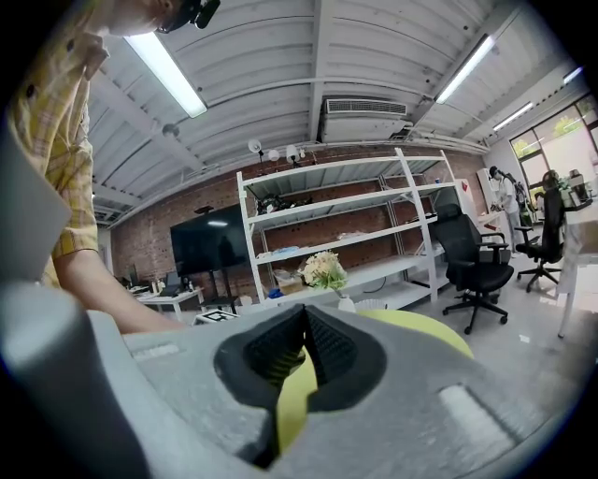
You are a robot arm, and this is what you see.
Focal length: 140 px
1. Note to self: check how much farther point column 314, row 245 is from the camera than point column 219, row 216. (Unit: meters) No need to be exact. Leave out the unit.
0.5
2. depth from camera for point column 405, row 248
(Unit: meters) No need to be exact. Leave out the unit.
2.1
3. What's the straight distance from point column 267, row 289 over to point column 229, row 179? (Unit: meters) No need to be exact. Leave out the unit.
2.0
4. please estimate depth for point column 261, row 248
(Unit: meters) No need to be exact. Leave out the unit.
2.1
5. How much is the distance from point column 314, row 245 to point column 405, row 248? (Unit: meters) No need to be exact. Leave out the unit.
1.6
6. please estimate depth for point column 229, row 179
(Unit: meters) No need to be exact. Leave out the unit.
2.3
